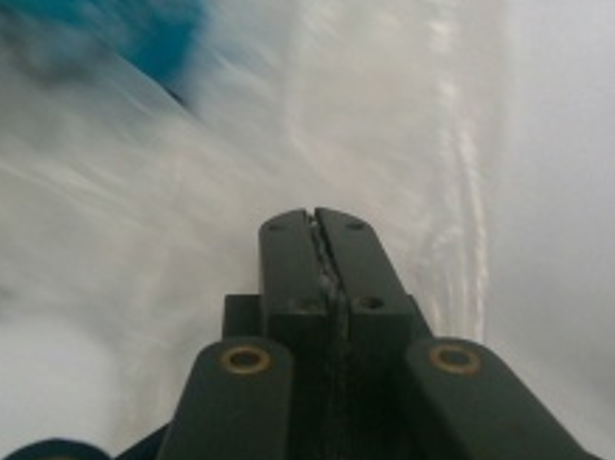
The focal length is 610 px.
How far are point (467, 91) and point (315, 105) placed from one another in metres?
0.040

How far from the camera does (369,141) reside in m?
0.156

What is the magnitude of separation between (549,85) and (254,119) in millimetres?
78

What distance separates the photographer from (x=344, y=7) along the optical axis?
179 millimetres

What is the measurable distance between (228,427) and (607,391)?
9.4cm

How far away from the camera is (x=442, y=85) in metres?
0.166

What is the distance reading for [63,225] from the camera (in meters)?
0.145

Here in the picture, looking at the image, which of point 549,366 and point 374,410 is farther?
point 549,366

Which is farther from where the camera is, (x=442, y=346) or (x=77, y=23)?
(x=77, y=23)

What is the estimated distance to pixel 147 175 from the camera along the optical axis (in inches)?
6.03

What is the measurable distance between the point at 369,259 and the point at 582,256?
0.228 feet

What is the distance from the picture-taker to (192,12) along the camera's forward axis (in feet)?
0.529

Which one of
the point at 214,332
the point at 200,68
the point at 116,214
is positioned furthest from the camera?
the point at 200,68

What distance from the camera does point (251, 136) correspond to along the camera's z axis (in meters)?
0.161

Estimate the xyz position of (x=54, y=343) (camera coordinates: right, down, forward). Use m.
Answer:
(-0.059, 0.026, 0.137)

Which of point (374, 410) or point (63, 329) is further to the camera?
point (63, 329)

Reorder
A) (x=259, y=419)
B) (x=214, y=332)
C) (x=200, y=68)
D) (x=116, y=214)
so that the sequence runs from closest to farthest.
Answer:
(x=259, y=419) < (x=214, y=332) < (x=116, y=214) < (x=200, y=68)

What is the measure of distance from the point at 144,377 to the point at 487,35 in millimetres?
130

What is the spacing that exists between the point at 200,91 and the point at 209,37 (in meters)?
0.018

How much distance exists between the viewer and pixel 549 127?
0.158 m

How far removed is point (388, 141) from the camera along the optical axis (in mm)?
157

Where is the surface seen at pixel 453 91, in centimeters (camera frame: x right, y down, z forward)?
(3.8, -3.7, 16.5)

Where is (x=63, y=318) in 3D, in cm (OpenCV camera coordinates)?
(-5.7, 2.1, 13.8)
